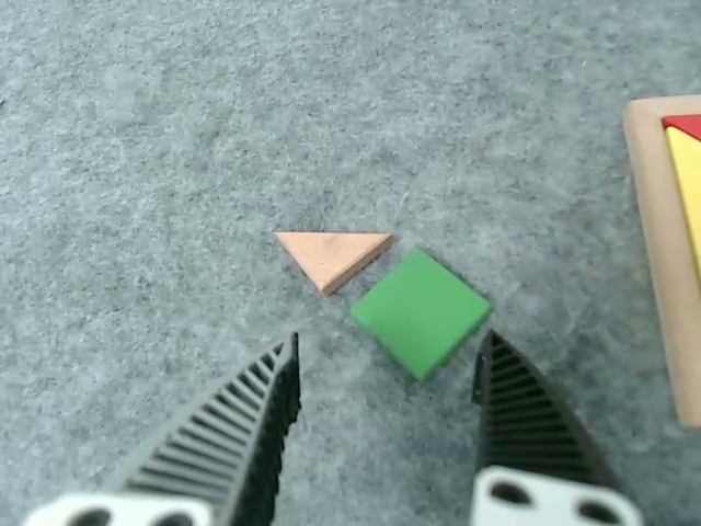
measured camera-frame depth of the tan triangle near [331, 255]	18.7 cm.
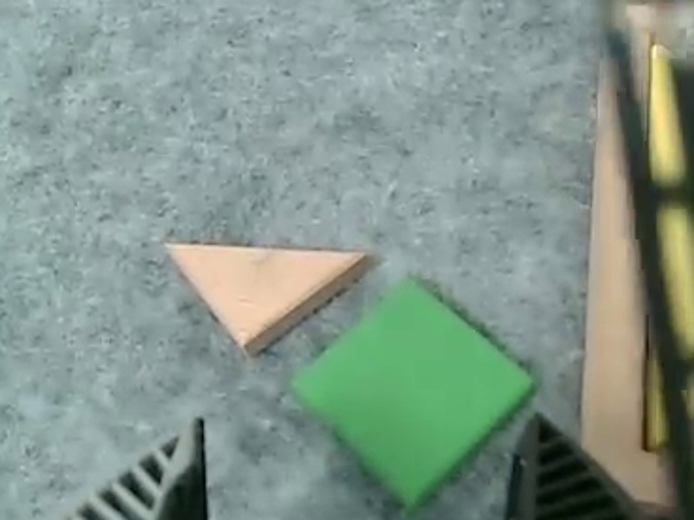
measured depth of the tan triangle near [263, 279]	18.6 cm.
